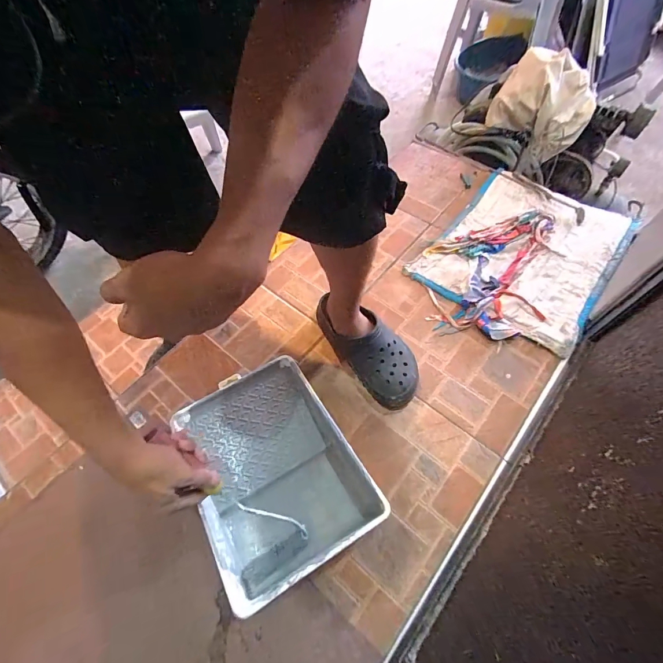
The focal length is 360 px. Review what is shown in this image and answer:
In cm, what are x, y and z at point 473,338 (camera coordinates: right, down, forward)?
(29.7, 1.5, 75.9)

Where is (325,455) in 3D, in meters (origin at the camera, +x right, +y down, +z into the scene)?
(-0.011, 0.217, 0.634)

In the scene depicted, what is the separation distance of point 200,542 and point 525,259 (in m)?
0.870

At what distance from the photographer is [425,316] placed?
786 millimetres

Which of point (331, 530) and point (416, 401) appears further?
point (416, 401)

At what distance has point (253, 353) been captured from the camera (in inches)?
29.80

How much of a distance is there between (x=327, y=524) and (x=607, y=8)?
2342 millimetres

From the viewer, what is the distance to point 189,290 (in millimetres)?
257

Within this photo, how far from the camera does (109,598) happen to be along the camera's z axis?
548 millimetres

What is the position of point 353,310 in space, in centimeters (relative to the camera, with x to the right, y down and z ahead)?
(4.1, -3.8, 67.4)

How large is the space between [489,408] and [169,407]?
61.7 cm

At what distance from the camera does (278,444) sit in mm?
635

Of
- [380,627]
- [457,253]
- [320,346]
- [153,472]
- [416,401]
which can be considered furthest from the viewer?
[457,253]

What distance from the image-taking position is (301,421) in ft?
2.137

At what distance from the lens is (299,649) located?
1.682 ft

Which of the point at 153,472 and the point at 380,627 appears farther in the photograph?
the point at 380,627

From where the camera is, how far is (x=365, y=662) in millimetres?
501

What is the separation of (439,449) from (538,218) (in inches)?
24.46

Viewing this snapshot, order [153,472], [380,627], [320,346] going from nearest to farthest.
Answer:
[153,472] → [380,627] → [320,346]

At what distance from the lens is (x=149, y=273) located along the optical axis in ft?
0.841

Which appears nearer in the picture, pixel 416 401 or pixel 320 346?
pixel 416 401

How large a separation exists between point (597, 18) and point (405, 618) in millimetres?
2384
